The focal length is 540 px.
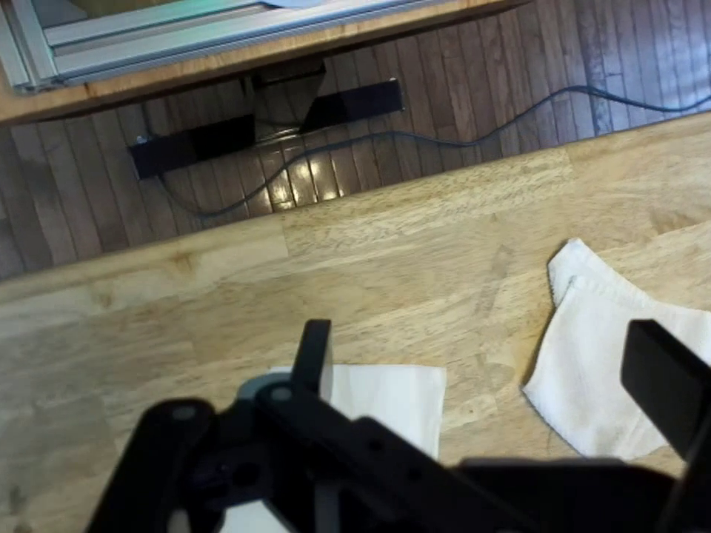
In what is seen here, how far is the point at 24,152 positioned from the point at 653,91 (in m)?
1.643

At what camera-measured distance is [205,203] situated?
1.339 meters

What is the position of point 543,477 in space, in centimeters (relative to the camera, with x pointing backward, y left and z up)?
(-9.2, -3.2, -3.7)

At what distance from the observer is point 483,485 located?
8.8 cm

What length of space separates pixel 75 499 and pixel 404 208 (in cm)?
37.2

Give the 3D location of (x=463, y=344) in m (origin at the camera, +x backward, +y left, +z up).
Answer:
(-0.509, -0.102, -0.074)

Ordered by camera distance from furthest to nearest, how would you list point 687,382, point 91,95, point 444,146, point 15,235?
point 444,146 > point 15,235 > point 91,95 > point 687,382

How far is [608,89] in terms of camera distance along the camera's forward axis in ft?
4.969

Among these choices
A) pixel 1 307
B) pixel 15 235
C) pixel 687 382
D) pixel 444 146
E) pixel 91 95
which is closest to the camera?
pixel 687 382

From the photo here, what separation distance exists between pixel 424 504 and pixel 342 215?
41.2cm

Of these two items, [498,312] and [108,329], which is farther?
[498,312]

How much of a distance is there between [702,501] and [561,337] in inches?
18.36

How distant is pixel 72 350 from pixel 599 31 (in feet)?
5.120

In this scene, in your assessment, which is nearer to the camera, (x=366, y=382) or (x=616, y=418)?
(x=366, y=382)

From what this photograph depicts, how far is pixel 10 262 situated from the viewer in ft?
4.215

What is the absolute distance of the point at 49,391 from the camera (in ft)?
1.481

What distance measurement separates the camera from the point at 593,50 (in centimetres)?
149.4

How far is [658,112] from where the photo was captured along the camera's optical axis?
1.551m

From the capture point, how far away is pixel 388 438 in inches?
3.69

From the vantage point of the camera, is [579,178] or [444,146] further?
[444,146]

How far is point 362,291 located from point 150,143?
935 mm

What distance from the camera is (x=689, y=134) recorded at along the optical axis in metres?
0.527

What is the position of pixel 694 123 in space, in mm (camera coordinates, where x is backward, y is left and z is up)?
(-526, -335, 141)
